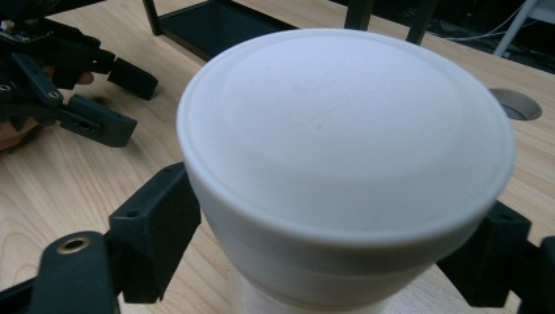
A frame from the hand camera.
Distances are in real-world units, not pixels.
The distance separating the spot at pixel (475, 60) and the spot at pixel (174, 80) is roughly 0.302 m.
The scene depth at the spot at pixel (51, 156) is 0.199 m.
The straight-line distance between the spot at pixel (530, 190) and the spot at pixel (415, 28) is 0.143 m.
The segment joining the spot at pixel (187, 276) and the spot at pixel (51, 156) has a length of 0.140 m.
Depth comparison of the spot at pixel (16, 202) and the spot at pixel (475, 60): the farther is the spot at pixel (475, 60).
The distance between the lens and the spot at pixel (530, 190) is 0.187 m.
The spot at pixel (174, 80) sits 0.257 m from the camera.
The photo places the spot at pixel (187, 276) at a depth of 0.144 m.
